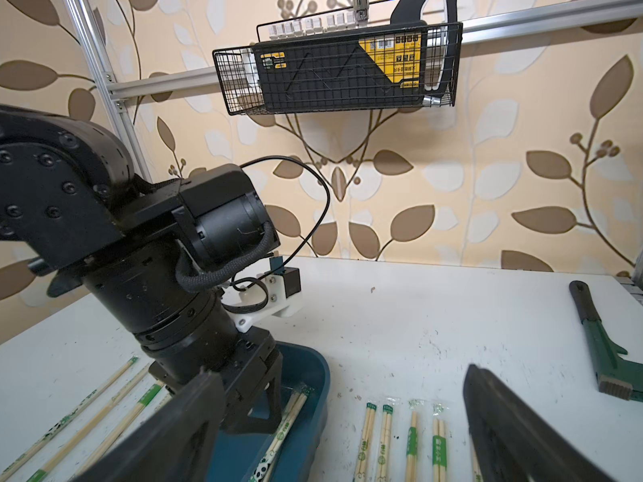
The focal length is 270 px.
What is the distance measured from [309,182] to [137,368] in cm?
46.3

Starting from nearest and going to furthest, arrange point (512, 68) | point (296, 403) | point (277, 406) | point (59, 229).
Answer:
point (59, 229) < point (277, 406) < point (296, 403) < point (512, 68)

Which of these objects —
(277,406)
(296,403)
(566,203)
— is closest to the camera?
(277,406)

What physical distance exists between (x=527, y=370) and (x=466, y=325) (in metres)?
0.096

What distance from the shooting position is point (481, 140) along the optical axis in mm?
492

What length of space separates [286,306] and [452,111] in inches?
17.88

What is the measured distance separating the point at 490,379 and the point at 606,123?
57.4cm

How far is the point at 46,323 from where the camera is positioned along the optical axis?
0.619 metres

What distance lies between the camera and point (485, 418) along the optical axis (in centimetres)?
8.5

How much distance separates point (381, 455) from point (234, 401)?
17.8 cm

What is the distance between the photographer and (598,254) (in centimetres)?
48.2

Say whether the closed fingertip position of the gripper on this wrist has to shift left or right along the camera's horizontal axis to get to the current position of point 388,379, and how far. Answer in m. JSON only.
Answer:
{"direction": "right", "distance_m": 0.086}

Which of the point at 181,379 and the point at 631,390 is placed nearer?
the point at 181,379

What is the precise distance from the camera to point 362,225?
0.646 m

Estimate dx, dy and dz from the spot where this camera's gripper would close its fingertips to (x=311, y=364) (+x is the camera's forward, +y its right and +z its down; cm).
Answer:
(24.7, -1.8, 9.5)

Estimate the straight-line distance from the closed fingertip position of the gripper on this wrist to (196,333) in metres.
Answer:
0.147

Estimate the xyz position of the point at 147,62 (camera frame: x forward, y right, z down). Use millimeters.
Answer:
(684, -425, -409)

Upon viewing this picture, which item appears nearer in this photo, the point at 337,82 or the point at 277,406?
the point at 277,406

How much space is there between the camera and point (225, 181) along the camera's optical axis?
18.4cm

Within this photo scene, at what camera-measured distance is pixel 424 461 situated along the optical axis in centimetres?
27.7

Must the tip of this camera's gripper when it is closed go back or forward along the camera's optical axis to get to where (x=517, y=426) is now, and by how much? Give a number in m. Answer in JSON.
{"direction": "back", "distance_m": 0.027}

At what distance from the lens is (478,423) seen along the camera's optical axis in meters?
0.089

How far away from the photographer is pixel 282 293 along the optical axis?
29.1 centimetres

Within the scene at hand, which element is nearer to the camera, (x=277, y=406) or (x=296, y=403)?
(x=277, y=406)

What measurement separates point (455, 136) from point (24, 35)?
931mm

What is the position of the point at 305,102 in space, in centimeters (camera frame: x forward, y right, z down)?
(42.6, -2.3, -20.5)

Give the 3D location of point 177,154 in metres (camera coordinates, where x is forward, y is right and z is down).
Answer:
(0.759, -0.390, -0.222)
